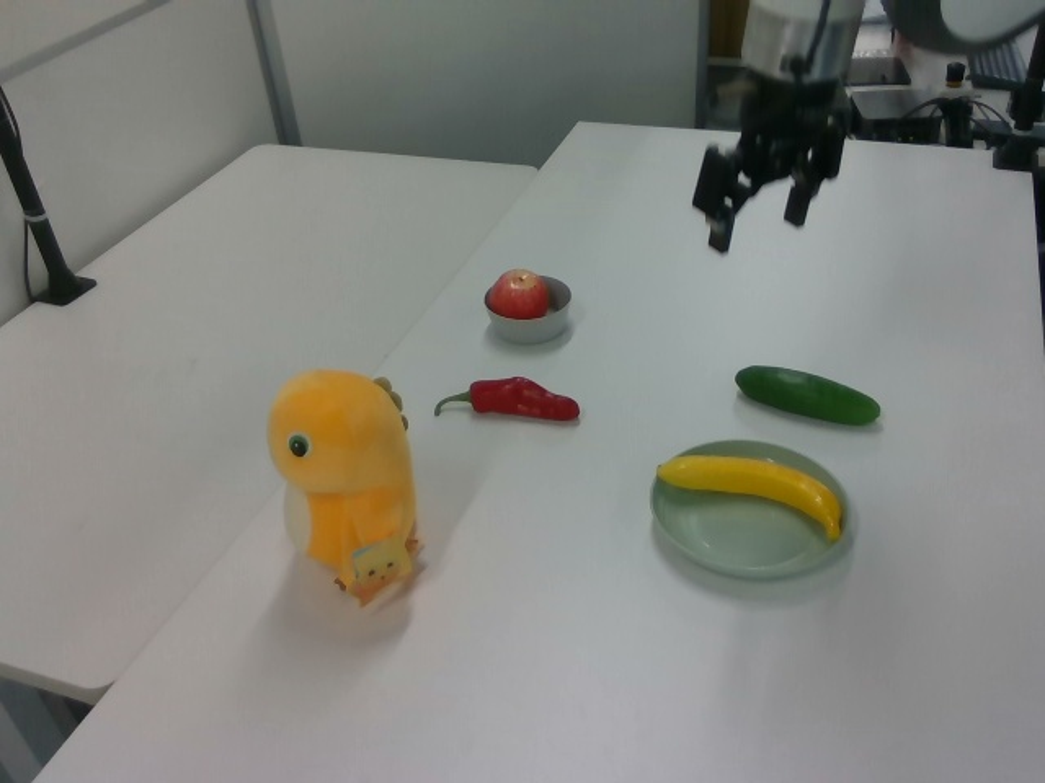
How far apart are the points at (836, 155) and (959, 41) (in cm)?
22.7
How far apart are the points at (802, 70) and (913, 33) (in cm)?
10.0
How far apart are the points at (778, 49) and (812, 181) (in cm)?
16.5
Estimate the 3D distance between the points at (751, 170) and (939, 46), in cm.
19.6
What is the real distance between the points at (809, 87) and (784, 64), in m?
0.037
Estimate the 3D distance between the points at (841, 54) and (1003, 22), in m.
0.137
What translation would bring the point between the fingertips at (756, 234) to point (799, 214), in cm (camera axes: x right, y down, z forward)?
4.1, -1.9, 0.4
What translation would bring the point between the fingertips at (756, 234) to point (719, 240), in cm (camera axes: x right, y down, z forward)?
-4.2, 1.1, -3.5
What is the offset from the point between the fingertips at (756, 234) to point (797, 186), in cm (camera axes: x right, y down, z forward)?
3.7, -4.3, -0.5
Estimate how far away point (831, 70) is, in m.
0.786
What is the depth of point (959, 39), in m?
0.678
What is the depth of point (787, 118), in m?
0.815
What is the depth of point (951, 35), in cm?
67.6
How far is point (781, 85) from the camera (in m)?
0.806
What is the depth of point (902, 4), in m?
0.686
